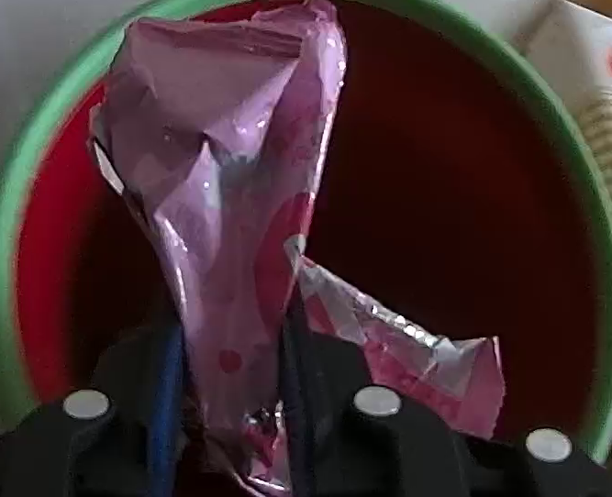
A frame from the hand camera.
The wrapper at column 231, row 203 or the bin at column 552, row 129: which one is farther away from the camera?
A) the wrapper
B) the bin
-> B
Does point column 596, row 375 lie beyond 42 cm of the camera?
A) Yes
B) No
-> B
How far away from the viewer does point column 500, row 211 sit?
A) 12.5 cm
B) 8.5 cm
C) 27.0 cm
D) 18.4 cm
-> C
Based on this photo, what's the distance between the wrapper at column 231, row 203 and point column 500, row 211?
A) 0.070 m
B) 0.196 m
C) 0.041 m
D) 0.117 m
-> B
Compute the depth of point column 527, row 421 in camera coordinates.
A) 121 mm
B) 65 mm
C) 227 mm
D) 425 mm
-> C
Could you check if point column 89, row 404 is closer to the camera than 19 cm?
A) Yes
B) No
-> A
